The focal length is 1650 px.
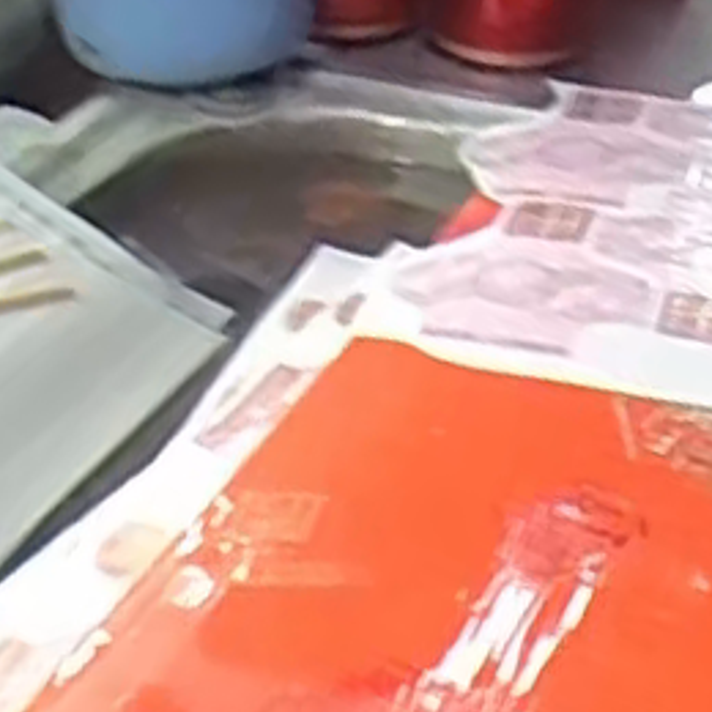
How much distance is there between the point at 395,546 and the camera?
0.435m

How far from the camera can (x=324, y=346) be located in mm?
570

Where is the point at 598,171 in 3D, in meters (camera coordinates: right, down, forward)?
(0.092, -0.071, 0.622)

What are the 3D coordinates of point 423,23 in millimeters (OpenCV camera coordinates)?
(31, -150, 744)

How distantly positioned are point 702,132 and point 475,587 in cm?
29.1

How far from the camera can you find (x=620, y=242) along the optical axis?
57.4cm

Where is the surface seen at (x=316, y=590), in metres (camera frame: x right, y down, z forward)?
(-0.010, 0.059, 0.419)

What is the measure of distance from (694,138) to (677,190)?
0.148 ft

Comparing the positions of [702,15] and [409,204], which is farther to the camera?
[702,15]

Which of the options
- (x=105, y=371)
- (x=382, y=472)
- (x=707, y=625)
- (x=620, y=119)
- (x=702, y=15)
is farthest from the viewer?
(x=702, y=15)

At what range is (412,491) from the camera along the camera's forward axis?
0.455 metres

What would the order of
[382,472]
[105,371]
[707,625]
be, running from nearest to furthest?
[707,625] < [382,472] < [105,371]

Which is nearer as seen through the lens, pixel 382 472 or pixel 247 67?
pixel 382 472

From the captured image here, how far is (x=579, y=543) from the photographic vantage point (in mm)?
434

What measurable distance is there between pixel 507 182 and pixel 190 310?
126 mm

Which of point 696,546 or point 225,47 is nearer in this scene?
point 696,546

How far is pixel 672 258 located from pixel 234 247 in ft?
0.550

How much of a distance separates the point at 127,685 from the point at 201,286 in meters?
0.238

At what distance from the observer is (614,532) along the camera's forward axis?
437 millimetres

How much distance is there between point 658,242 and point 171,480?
0.192 m

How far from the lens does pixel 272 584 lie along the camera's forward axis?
1.378 ft

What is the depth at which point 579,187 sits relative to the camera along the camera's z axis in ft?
2.007

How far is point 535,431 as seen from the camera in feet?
1.570
